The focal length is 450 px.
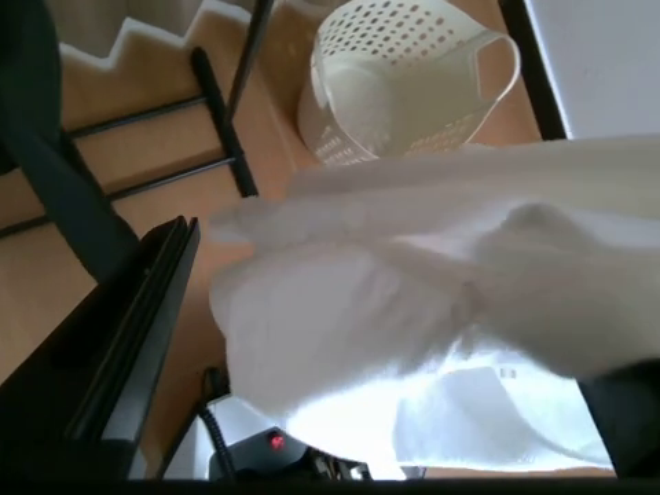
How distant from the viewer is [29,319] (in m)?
0.97

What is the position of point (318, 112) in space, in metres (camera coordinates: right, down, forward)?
(-0.025, -0.276, 0.910)

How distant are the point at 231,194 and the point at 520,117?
3.097 ft

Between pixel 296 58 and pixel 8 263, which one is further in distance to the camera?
pixel 296 58

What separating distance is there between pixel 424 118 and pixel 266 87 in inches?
16.47

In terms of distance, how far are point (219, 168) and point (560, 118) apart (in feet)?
3.39

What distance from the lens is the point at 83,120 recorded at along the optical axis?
3.324 ft

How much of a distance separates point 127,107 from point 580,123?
1.25 metres

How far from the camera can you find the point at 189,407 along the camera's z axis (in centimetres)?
105.7

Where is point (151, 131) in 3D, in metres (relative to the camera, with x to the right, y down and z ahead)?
(-0.423, -0.276, 1.055)

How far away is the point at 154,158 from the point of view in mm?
1055

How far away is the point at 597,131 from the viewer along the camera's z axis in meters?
1.29

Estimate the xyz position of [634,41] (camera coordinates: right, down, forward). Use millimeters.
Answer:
(754, -509, 1106)

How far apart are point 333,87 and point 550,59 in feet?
2.22

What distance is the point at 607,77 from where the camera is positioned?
1.20 m

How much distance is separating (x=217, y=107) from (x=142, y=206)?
29.8 cm

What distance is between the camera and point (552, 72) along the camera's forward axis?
1347mm

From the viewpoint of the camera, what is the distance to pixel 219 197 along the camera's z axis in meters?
1.10

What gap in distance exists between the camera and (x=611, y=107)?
1224mm

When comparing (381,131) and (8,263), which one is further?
(381,131)
